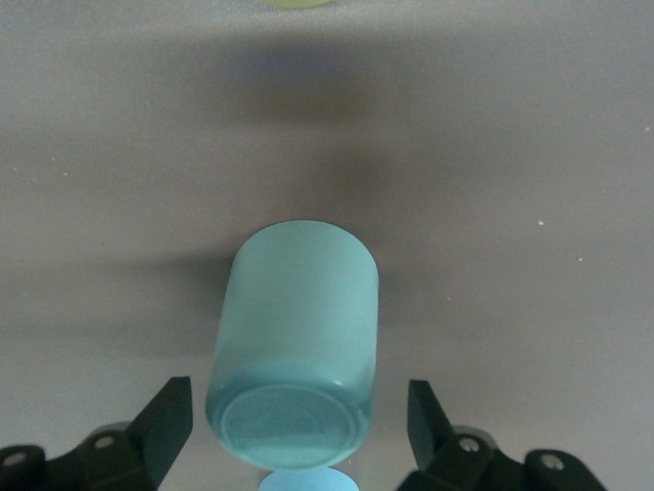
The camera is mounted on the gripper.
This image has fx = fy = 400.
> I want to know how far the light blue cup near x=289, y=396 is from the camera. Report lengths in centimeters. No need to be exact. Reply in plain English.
The light blue cup near x=289, y=396 appears at a camera distance of 12 centimeters.
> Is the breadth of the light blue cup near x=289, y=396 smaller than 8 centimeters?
Yes.
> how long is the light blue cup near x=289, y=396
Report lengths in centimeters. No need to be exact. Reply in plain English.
At full length, the light blue cup near x=289, y=396 measures close to 10 centimeters.
